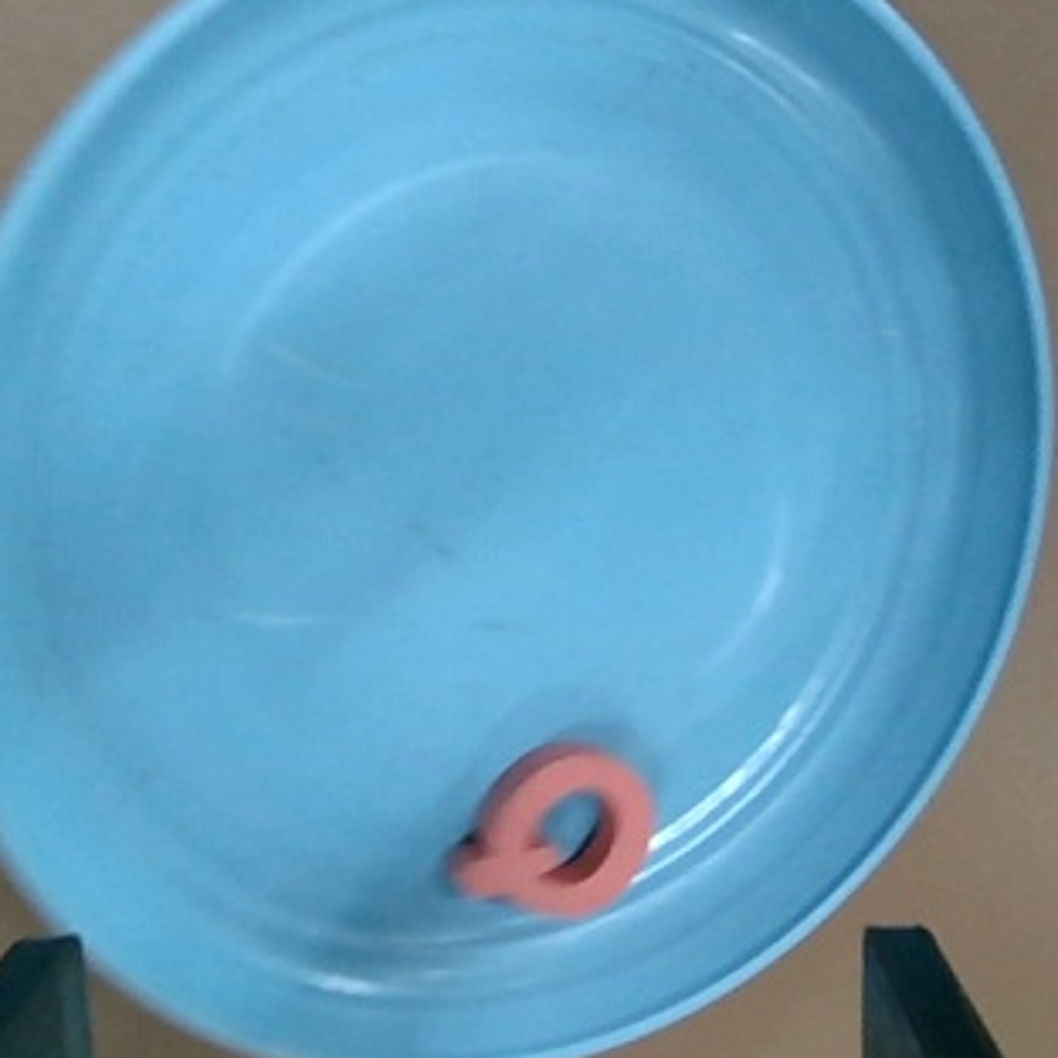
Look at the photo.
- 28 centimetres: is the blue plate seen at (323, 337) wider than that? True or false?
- False.
